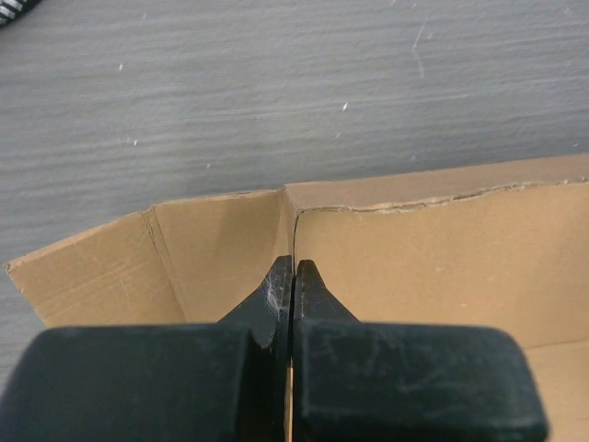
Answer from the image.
[INFO] the spot at [168, 192] depth (from camera): 300 mm
[INFO] depth to the spot at [541, 112]: 330 mm
[INFO] farther item, the spot at [173, 49] vs the spot at [543, 249]: The spot at [173, 49]
[INFO] the spot at [168, 192] to the spot at [541, 112] dist: 344 mm
[INFO] sensor-to-spot at [416, 131] distance: 320 mm
[INFO] viewer distance to the spot at [35, 178]: 297 mm
[INFO] the spot at [318, 151] range from camera: 312 mm
[INFO] estimated 3D distance, the spot at [416, 131] to the spot at [173, 49]: 231 mm
